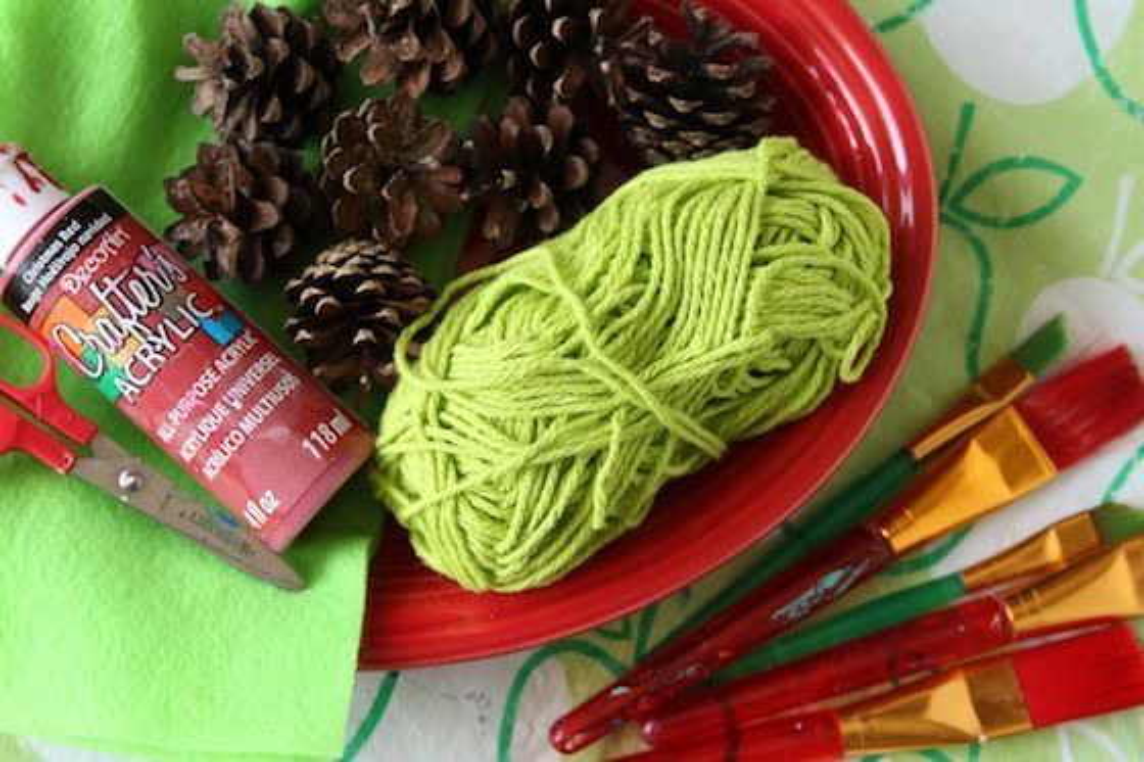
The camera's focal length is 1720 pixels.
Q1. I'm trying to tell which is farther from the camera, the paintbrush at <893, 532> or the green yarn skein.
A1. the paintbrush

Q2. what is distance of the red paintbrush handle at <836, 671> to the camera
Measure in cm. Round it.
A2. 53 cm

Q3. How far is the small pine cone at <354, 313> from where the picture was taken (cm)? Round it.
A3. 49 cm

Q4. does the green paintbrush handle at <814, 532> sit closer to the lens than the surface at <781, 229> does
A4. no

